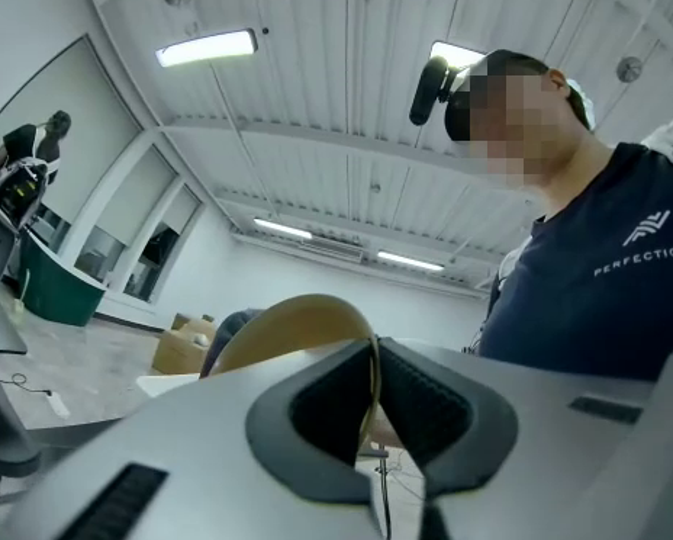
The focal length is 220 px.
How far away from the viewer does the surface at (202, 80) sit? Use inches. 68.6
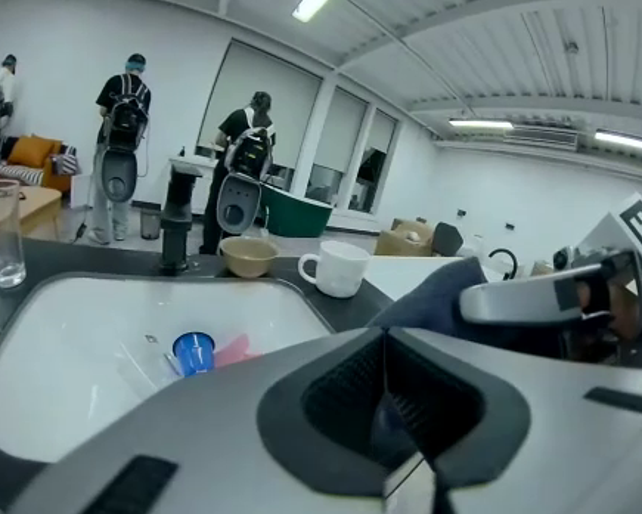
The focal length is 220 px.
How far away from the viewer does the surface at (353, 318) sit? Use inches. 15.5
